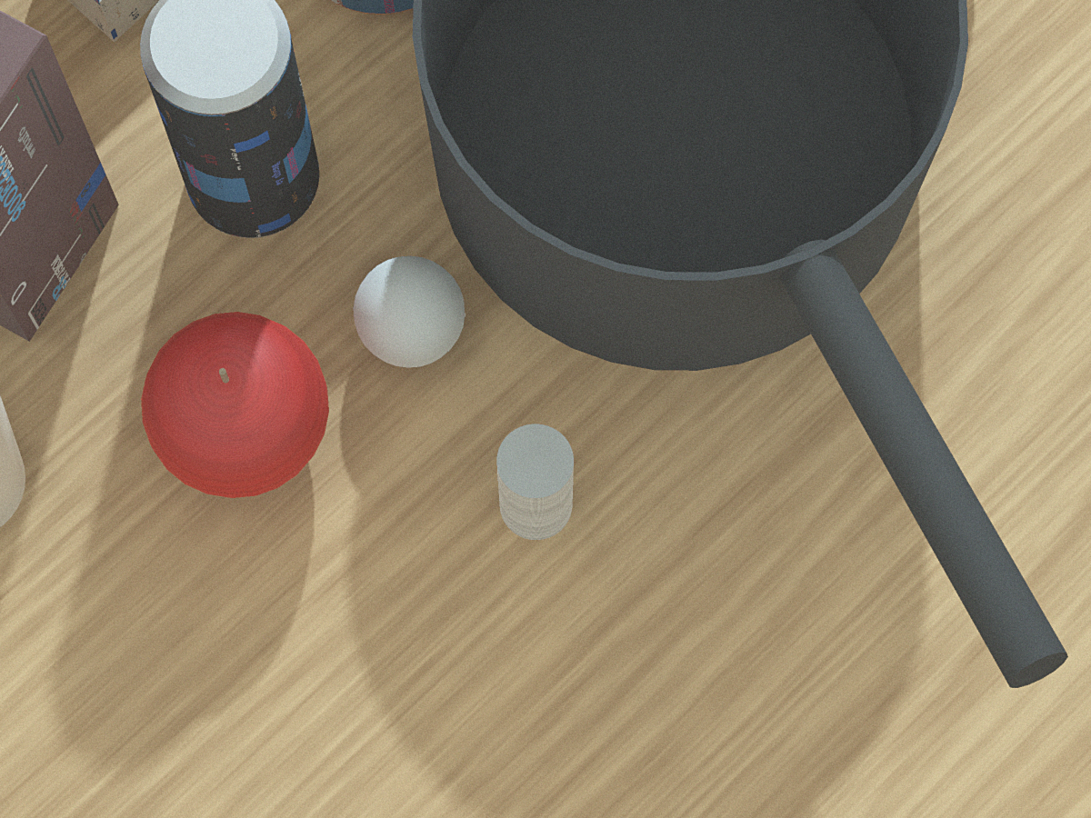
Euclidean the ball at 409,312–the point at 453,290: 2.1 centimetres
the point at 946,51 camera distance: 99.3 centimetres
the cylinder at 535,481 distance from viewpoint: 97.3 centimetres
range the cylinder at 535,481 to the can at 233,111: 17.1 centimetres
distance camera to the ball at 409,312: 101.4 centimetres
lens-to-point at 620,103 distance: 107.9 centimetres
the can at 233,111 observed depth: 94.2 centimetres
